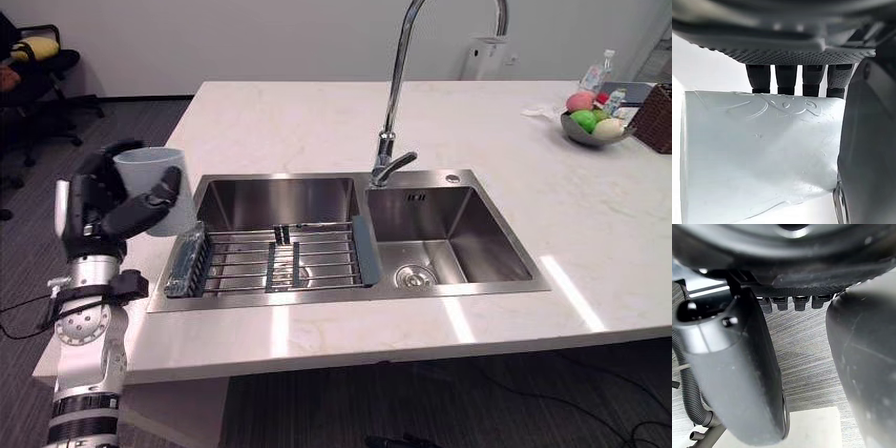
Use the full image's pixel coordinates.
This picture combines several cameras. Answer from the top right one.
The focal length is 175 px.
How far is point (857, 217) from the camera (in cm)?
7.0
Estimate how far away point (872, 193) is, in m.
0.06
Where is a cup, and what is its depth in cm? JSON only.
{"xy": [754, 157], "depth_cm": 8.3}
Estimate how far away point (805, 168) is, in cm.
9.4
